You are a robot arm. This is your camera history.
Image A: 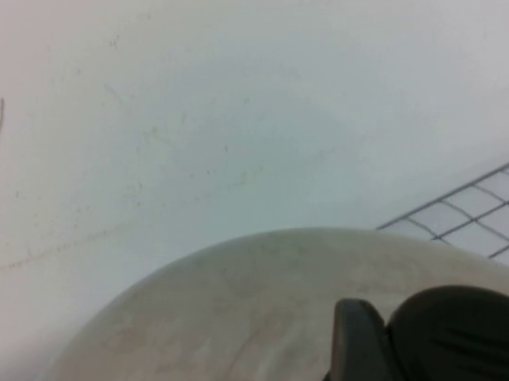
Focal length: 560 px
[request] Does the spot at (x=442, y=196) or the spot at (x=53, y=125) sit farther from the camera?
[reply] the spot at (x=442, y=196)
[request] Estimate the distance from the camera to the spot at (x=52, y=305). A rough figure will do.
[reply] 36cm
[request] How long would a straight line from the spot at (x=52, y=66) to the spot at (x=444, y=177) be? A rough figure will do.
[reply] 40cm
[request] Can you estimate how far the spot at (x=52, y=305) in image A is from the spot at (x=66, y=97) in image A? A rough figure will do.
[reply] 14cm
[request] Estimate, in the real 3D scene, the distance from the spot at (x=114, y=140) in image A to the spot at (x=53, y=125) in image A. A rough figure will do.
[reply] 4cm
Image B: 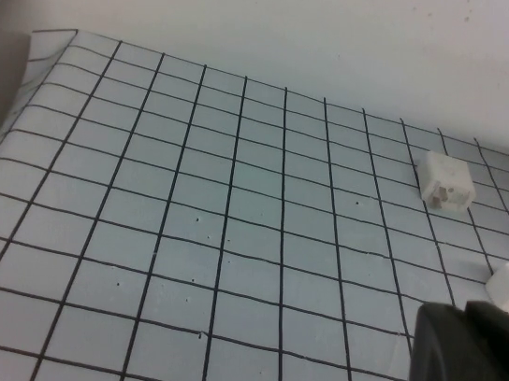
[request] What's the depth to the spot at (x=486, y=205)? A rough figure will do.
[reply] 61cm
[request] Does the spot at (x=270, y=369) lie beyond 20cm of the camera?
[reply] yes
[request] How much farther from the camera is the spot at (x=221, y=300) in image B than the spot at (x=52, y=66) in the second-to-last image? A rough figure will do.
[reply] 11cm
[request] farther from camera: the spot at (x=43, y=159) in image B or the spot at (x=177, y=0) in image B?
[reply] the spot at (x=177, y=0) in image B
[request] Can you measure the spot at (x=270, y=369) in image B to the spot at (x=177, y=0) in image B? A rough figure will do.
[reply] 45cm
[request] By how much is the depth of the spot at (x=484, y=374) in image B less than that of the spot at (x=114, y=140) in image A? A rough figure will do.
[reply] 25cm
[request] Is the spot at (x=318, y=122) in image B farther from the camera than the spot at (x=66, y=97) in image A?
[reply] yes
